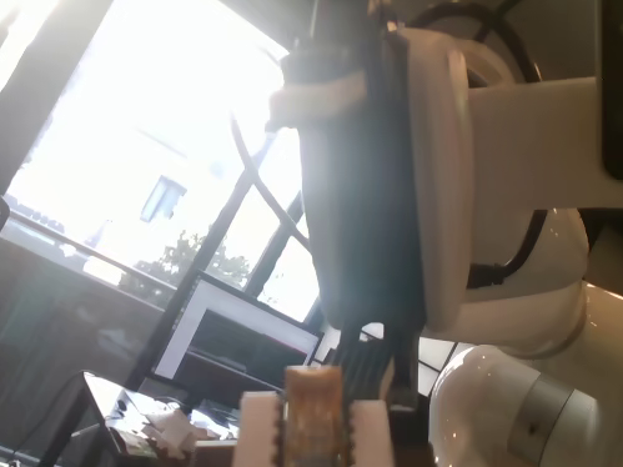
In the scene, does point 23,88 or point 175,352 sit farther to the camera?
point 23,88

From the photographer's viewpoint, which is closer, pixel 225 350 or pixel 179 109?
pixel 225 350

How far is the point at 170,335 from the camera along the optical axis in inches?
83.69

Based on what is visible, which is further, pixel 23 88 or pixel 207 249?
pixel 207 249

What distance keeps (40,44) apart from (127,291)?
37.08 inches

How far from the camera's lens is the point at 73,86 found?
2.738 metres

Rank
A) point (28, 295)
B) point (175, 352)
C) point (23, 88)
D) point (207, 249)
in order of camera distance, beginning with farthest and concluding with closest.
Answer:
point (207, 249) → point (28, 295) → point (23, 88) → point (175, 352)

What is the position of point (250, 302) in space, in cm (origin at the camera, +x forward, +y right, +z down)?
(220.2, -17.7, 20.1)

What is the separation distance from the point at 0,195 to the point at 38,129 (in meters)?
0.243

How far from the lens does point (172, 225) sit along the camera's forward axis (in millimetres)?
2986

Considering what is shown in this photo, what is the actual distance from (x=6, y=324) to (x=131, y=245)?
0.515 m

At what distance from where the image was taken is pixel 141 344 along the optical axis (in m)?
2.936

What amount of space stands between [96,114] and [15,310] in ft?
2.484

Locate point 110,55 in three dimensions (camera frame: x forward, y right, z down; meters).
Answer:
(2.767, -0.718, -0.635)

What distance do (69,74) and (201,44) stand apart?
0.559 metres

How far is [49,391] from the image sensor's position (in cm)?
281.0

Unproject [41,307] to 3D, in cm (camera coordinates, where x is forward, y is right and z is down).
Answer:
(278.5, -97.3, 26.9)

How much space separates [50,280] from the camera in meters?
2.792

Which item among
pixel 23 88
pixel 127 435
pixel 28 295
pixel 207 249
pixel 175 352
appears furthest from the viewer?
pixel 207 249

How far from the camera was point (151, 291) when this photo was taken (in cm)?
296.5

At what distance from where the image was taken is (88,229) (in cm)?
284.9

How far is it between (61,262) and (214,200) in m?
0.616

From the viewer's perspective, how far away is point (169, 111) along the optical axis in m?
2.908
